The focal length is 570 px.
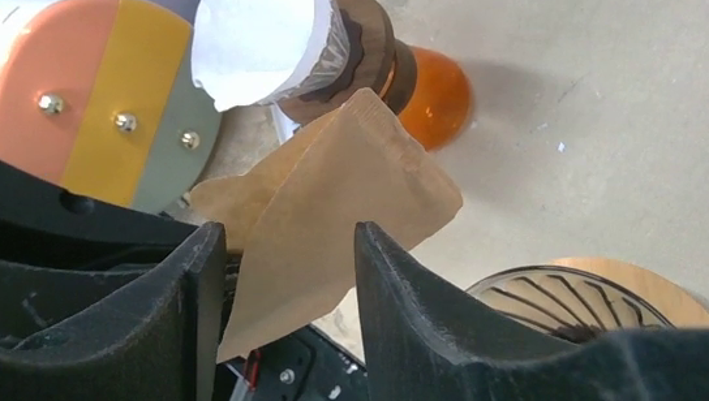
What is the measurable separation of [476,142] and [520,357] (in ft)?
1.356

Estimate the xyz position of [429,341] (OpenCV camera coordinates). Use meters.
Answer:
(0.009, 0.018, 0.074)

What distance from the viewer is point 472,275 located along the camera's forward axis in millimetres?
460

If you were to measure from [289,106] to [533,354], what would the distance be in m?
0.342

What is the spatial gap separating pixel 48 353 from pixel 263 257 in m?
0.093

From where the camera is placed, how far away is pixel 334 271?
174 millimetres

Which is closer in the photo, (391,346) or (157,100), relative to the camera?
(391,346)

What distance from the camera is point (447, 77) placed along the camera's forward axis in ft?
1.495

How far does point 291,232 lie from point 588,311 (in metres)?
0.155

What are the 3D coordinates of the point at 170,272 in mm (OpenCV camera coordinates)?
(-34, 13, 103)

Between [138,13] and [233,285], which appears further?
[138,13]

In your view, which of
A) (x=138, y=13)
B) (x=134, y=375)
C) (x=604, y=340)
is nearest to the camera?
(x=604, y=340)

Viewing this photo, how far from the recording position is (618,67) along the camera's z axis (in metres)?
0.416

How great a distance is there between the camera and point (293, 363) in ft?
1.768

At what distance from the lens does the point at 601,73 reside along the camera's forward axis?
0.422 m

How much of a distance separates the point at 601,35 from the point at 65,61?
436 mm

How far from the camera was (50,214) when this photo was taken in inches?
5.11

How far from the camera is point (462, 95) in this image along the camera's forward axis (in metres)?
0.467

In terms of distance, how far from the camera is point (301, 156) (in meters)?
0.141

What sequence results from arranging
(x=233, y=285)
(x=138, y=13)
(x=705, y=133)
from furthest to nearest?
(x=138, y=13)
(x=705, y=133)
(x=233, y=285)

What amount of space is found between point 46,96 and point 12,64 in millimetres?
38

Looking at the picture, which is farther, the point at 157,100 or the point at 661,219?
the point at 157,100

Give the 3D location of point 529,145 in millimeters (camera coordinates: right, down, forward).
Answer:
(132, -43, 446)
